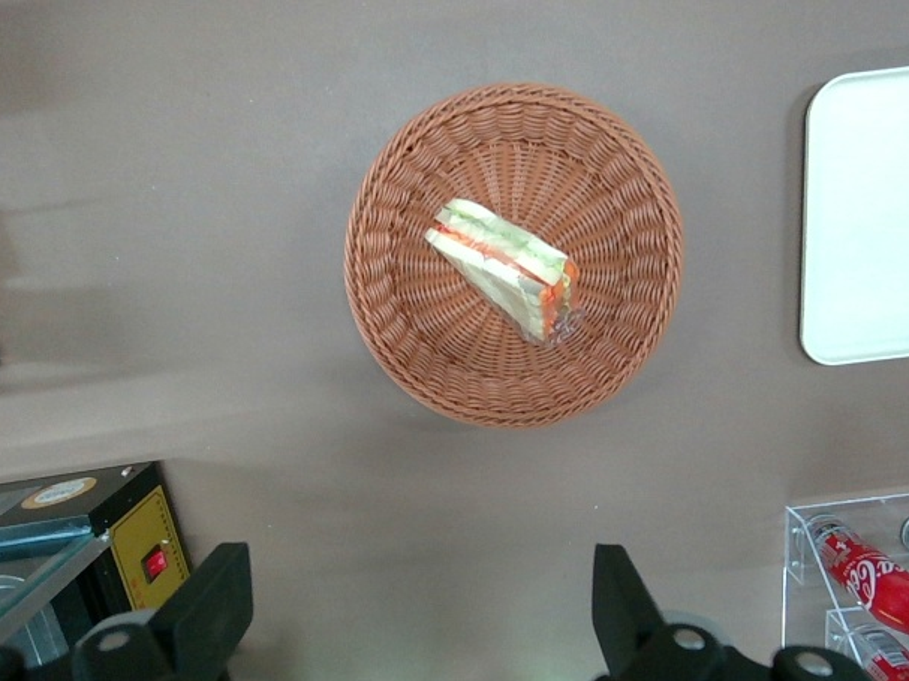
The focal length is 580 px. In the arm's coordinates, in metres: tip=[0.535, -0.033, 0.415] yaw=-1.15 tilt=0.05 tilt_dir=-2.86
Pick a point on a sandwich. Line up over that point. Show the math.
Sandwich: at (503, 268)
Going straight down, the gripper lands at: (457, 329)
Offset right in the picture ≈ 0.039 m
Offset up in the picture ≈ 0.063 m
Picture right, in the arm's axes = (cos(yaw), sin(yaw)) = (cos(-1.15), sin(-1.15)) = (0.408, -0.913)
Picture up, in the arm's axes = (-sin(yaw), cos(yaw)) = (0.913, 0.408)
Move = offset right × picture right + offset up × picture up = 0.039 × (0.408, -0.913) + 0.063 × (0.913, 0.408) = (0.073, -0.010) m
Target = tip + move = (0.535, -0.033) + (0.073, -0.010) = (0.608, -0.043) m
Length of the move = √(0.073² + (-0.010)²) = 0.074 m
Lined up to begin with (within 0.02 m)? 0.074 ≥ 0.02, so no
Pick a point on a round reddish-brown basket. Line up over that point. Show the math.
Round reddish-brown basket: at (391, 344)
Going straight down, the gripper lands at: (457, 329)
Offset right in the picture ≈ -0.059 m
Offset up in the picture ≈ -0.007 m
Picture right, in the arm's axes = (cos(yaw), sin(yaw)) = (cos(-1.15), sin(-1.15)) = (0.408, -0.913)
Picture up, in the arm's axes = (-sin(yaw), cos(yaw)) = (0.913, 0.408)
Move = offset right × picture right + offset up × picture up = -0.059 × (0.408, -0.913) + (-0.007) × (0.913, 0.408) = (-0.030, 0.051) m
Target = tip + move = (0.535, -0.033) + (-0.030, 0.051) = (0.505, 0.018) m
Length of the move = √((-0.030)² + 0.051²) = 0.059 m
Lined up to begin with (within 0.02 m)? 0.059 ≥ 0.02, so no
